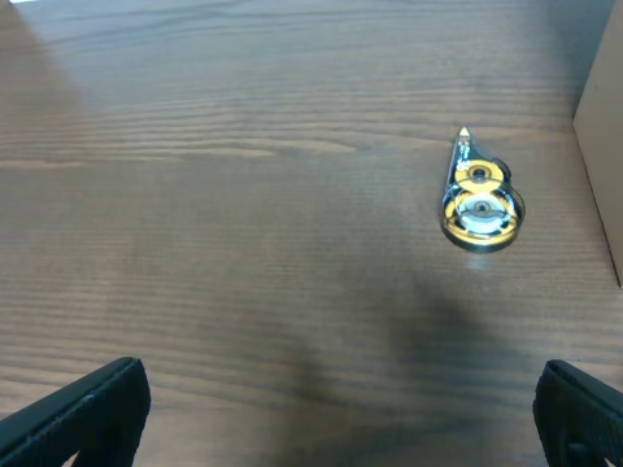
Prompt: What depth would a depth sensor at the camera report for point (325, 121), in cm?
Response: 33.2

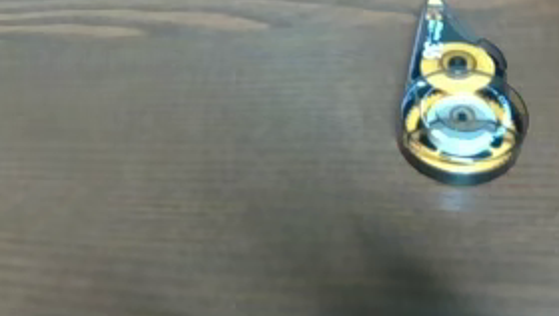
Prompt: What depth would a depth sensor at the camera report for point (98, 165), in cm?
Response: 26.6

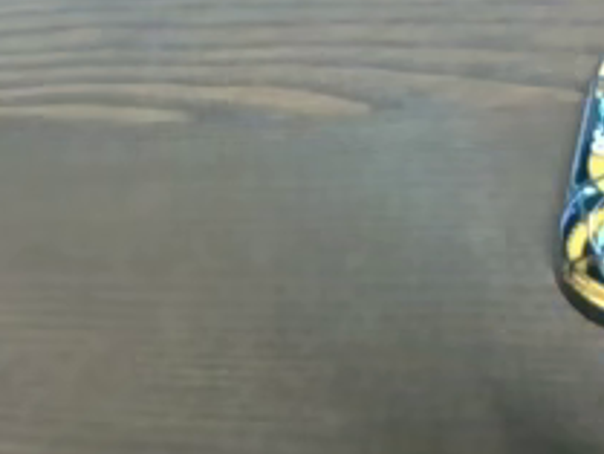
Prompt: What depth would a depth sensor at the camera report for point (258, 134), in cm?
Response: 31.1

